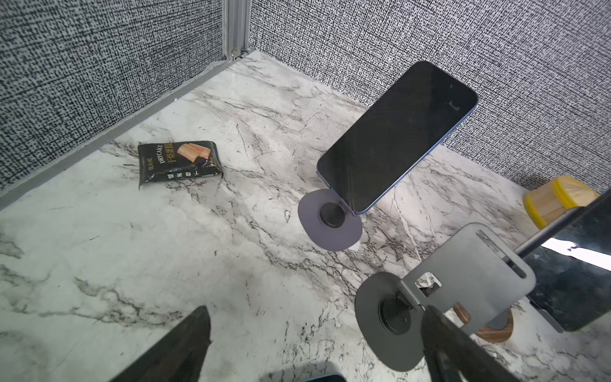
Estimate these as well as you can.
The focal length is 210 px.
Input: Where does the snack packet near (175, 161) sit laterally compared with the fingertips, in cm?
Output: 14.0 centimeters to the left.
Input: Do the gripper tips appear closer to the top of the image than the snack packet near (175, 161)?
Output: No.
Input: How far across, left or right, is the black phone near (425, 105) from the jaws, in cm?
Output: 10.3 centimeters to the right.
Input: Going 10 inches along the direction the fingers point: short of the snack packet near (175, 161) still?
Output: No.
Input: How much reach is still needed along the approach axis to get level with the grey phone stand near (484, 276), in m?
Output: 0.053 meters.
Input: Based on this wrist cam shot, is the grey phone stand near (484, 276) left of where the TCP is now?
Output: No.
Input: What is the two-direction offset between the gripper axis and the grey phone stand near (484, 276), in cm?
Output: 12.7 centimeters to the right; 3.3 centimeters down.
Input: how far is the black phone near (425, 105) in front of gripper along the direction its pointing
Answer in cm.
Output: 14.6 centimeters.
